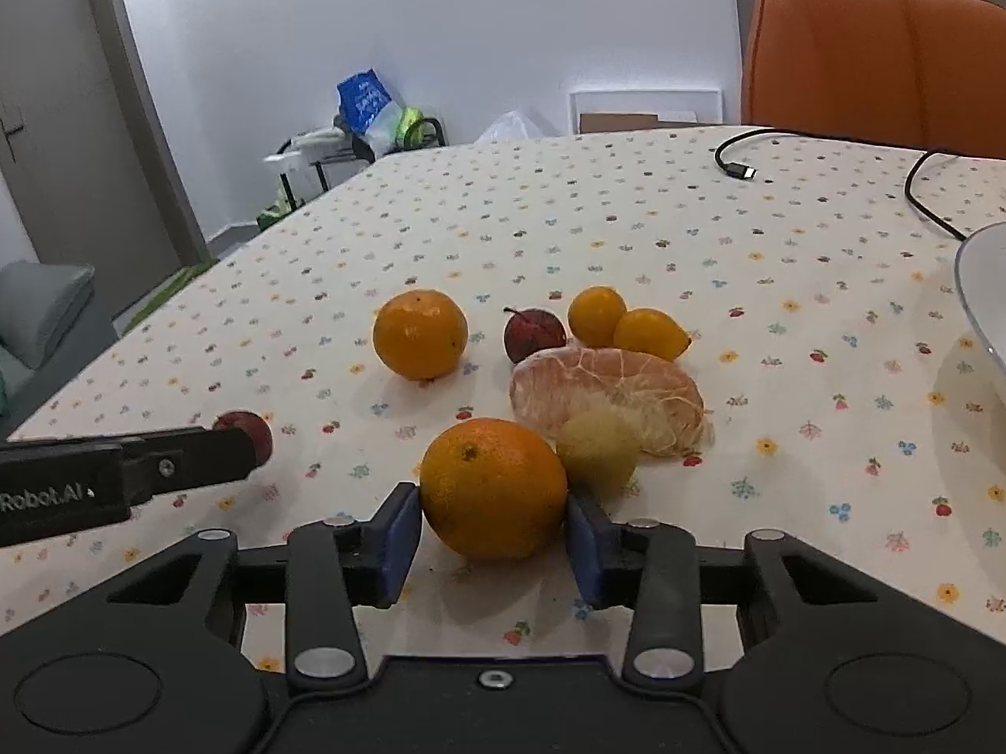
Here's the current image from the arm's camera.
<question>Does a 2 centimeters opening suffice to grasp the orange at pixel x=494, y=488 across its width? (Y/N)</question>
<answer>N.</answer>
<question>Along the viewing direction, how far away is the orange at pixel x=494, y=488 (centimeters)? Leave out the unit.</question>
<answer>12.9</answer>
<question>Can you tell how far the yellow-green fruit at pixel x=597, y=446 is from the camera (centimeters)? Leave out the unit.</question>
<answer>16.7</answer>
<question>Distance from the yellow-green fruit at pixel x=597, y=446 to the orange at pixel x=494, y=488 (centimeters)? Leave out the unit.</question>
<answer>4.9</answer>
